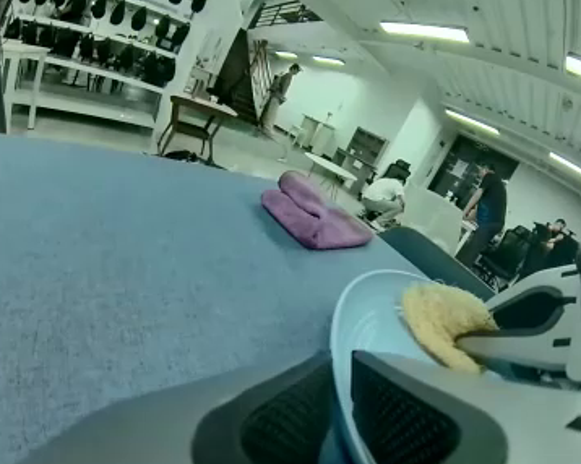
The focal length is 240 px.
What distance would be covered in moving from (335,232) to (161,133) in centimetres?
303.8

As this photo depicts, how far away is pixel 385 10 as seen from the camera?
2280 mm

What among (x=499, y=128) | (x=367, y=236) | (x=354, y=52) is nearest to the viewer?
(x=367, y=236)

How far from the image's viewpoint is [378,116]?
378.2 cm

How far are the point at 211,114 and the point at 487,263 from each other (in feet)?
11.922

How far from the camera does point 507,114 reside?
2.690 meters

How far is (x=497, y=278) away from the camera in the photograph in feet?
7.781

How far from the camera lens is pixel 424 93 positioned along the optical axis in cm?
329.9

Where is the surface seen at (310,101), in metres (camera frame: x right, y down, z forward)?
(0.344, -2.659, 4.589)

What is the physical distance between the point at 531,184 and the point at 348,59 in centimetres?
419.6

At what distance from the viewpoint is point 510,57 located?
161.9 centimetres

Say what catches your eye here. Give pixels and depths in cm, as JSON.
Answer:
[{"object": "sponge", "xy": [445, 322], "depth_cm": 16.9}]

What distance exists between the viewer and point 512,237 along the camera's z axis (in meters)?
2.306

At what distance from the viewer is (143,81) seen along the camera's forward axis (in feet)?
7.437

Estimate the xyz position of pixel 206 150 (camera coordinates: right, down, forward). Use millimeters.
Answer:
(-990, -942, 2762)

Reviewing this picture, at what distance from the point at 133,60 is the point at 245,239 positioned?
121.25 inches

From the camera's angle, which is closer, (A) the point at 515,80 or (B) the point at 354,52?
(A) the point at 515,80

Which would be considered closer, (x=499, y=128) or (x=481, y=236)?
(x=481, y=236)
